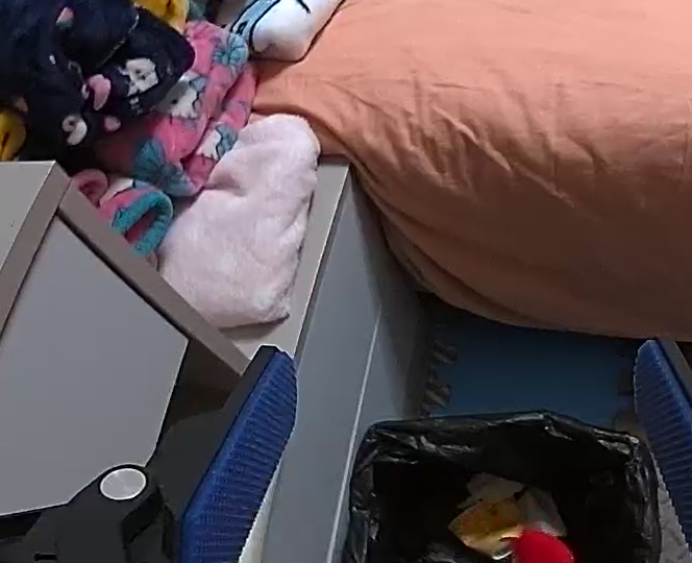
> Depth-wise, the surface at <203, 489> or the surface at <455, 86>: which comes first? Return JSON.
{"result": "surface at <203, 489>"}
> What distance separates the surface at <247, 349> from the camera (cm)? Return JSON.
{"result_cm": 60.3}
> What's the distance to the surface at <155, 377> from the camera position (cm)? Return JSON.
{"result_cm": 41.8}
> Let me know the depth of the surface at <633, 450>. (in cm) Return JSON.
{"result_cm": 62.3}
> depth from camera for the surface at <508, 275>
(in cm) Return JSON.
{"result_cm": 76.9}
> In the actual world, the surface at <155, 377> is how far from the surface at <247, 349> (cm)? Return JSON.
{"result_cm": 18.8}
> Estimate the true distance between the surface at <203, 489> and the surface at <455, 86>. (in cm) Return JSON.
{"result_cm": 62.1}
